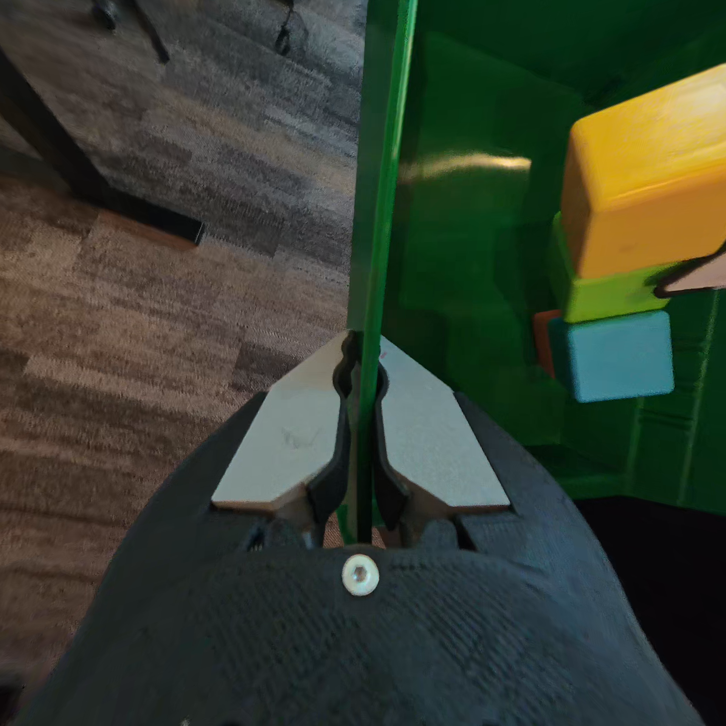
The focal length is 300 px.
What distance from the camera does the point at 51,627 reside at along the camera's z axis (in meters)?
0.777

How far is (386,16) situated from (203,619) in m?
0.167

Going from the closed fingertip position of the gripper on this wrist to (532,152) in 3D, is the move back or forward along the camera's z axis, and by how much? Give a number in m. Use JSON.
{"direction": "forward", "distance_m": 0.055}

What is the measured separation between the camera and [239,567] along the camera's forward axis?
0.051 meters

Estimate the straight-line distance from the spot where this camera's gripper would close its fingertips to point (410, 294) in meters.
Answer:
0.061

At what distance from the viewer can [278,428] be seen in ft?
0.270

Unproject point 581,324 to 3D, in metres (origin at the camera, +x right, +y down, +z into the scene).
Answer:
(0.108, -0.019, 0.151)

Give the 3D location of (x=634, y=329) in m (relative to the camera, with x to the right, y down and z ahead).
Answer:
(0.128, -0.016, 0.144)

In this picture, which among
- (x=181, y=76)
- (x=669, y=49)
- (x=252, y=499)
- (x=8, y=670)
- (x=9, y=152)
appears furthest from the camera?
(x=181, y=76)

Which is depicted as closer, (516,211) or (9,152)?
(516,211)

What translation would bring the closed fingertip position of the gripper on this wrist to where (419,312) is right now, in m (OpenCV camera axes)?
(0.037, -0.018, 0.047)

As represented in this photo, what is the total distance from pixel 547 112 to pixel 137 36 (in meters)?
1.455

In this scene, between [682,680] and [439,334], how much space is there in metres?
0.234

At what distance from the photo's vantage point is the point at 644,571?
0.650 feet

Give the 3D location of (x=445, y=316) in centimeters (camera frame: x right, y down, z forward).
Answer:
(5.5, -3.1, 20.5)

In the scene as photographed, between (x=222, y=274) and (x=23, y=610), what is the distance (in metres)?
1.018

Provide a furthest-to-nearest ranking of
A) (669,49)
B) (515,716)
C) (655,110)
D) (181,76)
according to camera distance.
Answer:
(181,76) → (669,49) → (655,110) → (515,716)

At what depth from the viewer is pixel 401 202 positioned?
7.36 inches

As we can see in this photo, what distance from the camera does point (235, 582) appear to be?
0.049 metres

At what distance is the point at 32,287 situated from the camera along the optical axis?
0.842m

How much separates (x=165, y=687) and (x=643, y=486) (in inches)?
10.31

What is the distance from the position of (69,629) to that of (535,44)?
1.370 metres

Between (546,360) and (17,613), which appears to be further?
(17,613)

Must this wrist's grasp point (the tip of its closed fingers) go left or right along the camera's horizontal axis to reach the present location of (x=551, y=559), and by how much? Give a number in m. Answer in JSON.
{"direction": "right", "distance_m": 0.035}

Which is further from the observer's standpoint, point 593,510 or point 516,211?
point 593,510

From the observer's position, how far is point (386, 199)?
0.091 m

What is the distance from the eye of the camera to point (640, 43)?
0.179 m
